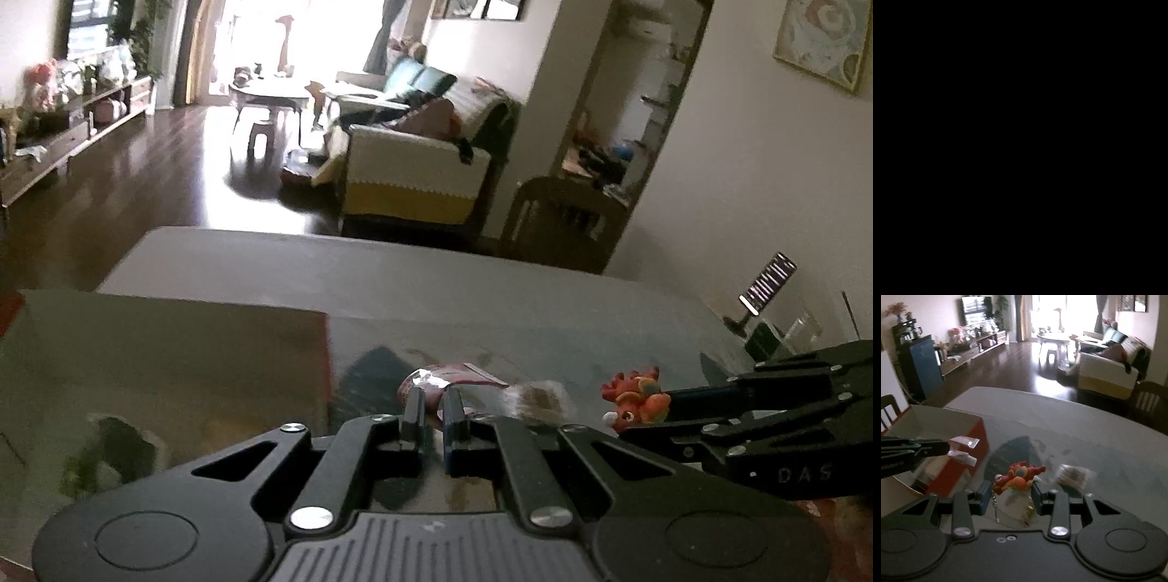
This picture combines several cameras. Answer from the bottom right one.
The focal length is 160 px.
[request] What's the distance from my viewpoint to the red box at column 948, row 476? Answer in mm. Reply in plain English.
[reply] Along the camera's viewing axis, the red box at column 948, row 476 is 278 mm out.
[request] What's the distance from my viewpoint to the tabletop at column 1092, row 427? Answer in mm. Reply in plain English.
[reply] Along the camera's viewing axis, the tabletop at column 1092, row 427 is 491 mm out.
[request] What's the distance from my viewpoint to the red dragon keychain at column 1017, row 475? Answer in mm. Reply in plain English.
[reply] Along the camera's viewing axis, the red dragon keychain at column 1017, row 475 is 144 mm out.
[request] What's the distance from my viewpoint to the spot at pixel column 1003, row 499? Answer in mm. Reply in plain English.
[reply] Along the camera's viewing axis, the spot at pixel column 1003, row 499 is 331 mm out.
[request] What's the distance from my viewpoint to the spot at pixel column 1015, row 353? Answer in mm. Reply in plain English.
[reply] Along the camera's viewing axis, the spot at pixel column 1015, row 353 is 3455 mm out.
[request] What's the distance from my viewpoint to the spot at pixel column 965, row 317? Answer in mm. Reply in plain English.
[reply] Along the camera's viewing axis, the spot at pixel column 965, row 317 is 2563 mm out.
